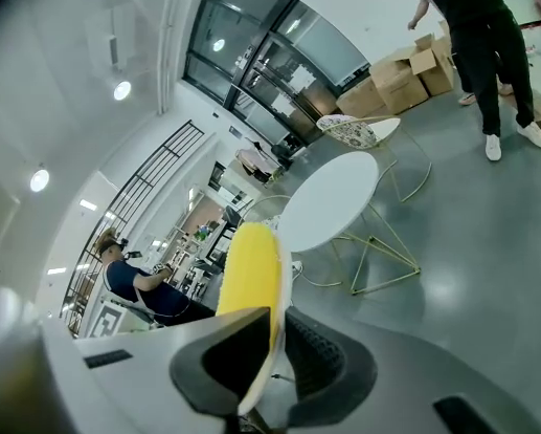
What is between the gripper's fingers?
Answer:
A long yellow object with a rounded end is between the gripper's fingers.
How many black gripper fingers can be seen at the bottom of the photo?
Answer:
Two
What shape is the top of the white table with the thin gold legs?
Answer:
Round
Is the distance from the camera to the spot at [189, 114] smaller than the distance from the camera to the spot near [244, 272]? Return JSON.
Answer:
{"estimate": false}
Farther one, the spot at [375, 296] or the spot at [232, 321]? Return JSON.
Answer:
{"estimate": "spot at [375, 296]"}
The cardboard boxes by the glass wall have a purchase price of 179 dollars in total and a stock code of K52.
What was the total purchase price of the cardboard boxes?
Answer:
The cardboard boxes cost 179 dollars in total.
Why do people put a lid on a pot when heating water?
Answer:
A lid keeps the heat in so the water boils sooner.
How far do you reckon the spot near [244, 272] is from the spot at [232, 321]? Answer in inches. Return JSON.
Answer:
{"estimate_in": 1.8}
